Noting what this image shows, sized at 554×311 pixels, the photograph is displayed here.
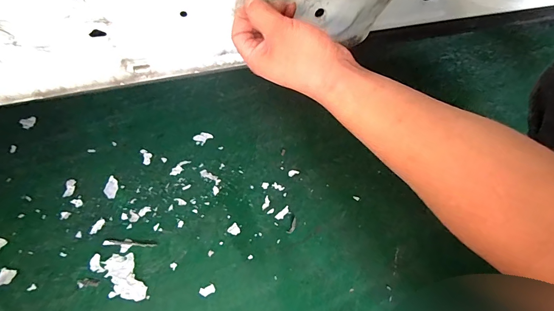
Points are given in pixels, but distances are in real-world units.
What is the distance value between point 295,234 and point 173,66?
0.385m

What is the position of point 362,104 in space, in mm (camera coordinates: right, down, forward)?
(78, -47, 308)

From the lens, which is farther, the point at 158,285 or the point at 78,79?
the point at 158,285

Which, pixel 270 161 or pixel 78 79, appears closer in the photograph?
pixel 78 79

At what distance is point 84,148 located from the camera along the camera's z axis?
0.803 m

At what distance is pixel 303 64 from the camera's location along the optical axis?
1.047 ft

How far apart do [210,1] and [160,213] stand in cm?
45.3

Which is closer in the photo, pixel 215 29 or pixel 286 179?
pixel 215 29

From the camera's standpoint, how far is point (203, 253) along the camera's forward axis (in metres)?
0.638

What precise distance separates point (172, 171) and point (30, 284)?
32.2 cm

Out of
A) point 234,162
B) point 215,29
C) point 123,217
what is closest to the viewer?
point 215,29

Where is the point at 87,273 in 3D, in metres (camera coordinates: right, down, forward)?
(-0.344, 0.213, 0.613)

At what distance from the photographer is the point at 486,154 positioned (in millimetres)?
261

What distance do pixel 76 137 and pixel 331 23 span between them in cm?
68.7

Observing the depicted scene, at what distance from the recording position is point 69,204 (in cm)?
70.7

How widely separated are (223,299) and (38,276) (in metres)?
0.339

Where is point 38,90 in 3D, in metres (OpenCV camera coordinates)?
(-0.305, -0.083, 0.434)

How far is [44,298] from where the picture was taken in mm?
585

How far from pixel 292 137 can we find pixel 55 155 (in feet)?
1.824

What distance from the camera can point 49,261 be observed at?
2.053 feet

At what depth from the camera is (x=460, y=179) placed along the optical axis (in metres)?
0.267

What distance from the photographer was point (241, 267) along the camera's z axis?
0.620 metres

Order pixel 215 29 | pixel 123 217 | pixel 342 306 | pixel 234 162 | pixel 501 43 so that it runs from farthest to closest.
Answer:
pixel 501 43, pixel 234 162, pixel 123 217, pixel 342 306, pixel 215 29
